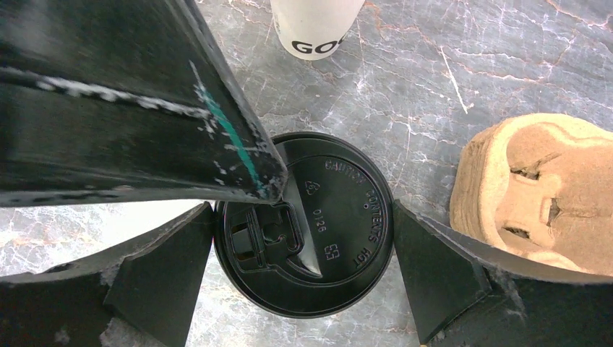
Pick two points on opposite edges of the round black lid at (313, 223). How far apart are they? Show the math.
Physical size ~ 8.3 cm
Edges: (248, 298), (369, 160)
Size in the image = sqrt((369 - 248)**2 + (298 - 160)**2) = 184 px
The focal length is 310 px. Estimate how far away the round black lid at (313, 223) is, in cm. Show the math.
Depth = focal length * physical size / size in the image = 310 * 8.3 / 184 = 14.0 cm
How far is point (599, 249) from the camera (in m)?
0.20
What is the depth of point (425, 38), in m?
0.29
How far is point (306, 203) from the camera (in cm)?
14.2
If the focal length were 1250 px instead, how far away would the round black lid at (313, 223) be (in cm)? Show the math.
Depth = focal length * physical size / size in the image = 1250 * 8.3 / 184 = 56.4 cm
